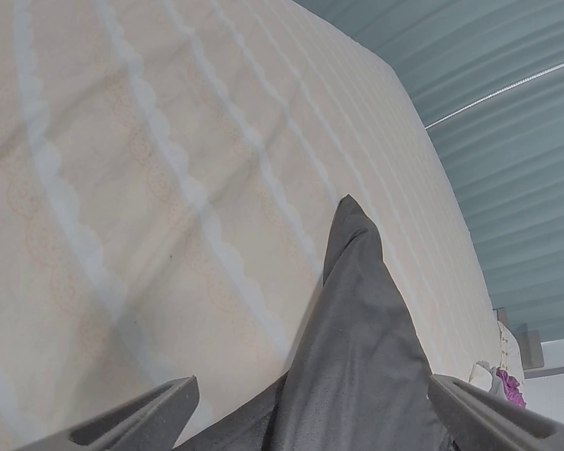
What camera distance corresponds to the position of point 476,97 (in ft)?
3.456

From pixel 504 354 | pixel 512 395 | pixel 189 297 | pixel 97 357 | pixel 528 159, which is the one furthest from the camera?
pixel 528 159

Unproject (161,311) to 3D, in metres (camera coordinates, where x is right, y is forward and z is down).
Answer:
(-0.068, 0.129, 0.046)

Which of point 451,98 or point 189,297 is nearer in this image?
point 189,297

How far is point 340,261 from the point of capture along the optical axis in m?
0.223

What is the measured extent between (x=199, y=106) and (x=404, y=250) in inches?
13.35

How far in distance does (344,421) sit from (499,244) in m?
1.623

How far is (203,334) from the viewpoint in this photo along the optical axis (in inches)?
5.47

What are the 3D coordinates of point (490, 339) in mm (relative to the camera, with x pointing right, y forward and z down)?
(874, 767, 461)

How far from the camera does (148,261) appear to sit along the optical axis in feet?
0.443

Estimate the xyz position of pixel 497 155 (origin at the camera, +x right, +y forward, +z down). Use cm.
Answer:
(116.3, 107.4, -42.8)

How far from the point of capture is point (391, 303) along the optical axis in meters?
0.270

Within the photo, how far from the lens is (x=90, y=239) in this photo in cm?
11.9

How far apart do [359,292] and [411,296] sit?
6.10 inches

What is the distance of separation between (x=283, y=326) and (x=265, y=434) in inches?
3.05

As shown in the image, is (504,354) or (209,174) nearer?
(209,174)

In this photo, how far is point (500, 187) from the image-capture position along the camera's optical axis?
110.8 cm

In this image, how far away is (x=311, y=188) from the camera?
0.846 ft

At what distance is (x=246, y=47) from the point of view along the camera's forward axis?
277 millimetres

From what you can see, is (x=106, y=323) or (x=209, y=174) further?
(x=209, y=174)

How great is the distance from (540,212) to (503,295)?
0.615 meters

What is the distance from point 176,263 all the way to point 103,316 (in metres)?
0.050

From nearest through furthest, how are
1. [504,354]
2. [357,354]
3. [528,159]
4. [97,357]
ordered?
[97,357], [357,354], [504,354], [528,159]
